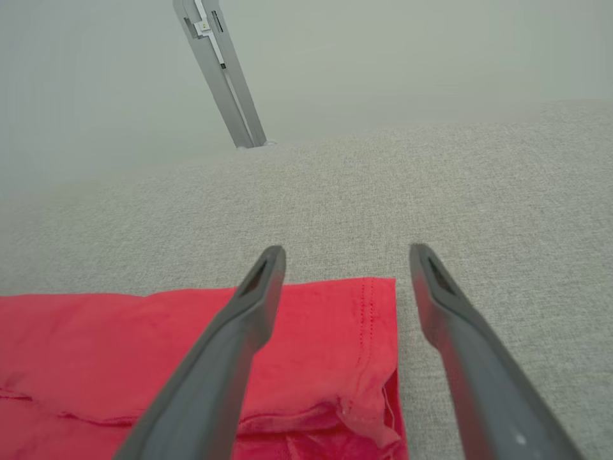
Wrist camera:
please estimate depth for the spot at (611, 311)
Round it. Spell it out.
fifteen centimetres
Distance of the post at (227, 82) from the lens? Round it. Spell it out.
sixty-seven centimetres
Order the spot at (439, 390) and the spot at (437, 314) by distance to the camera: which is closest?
the spot at (437, 314)
